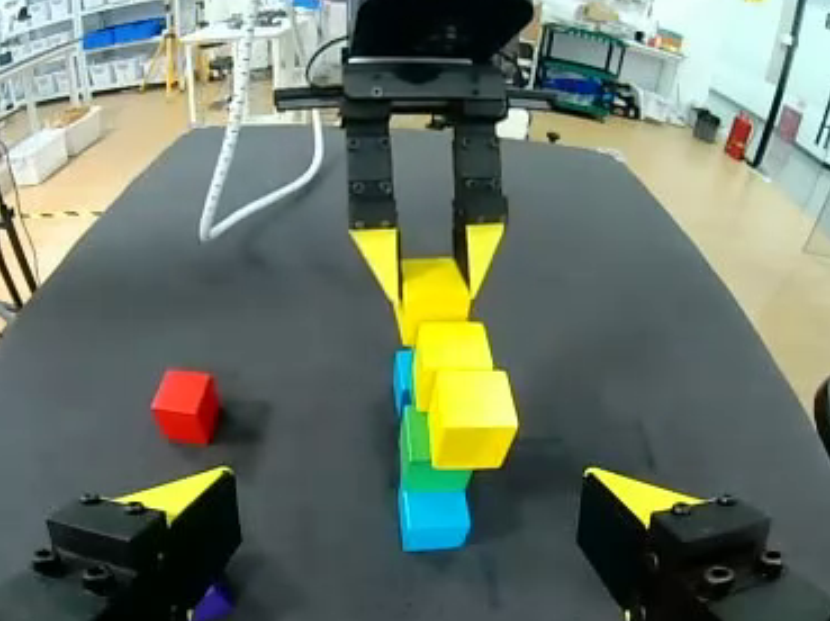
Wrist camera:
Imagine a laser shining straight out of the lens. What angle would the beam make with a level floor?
40 degrees

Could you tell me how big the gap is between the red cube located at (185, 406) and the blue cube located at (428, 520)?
5 inches

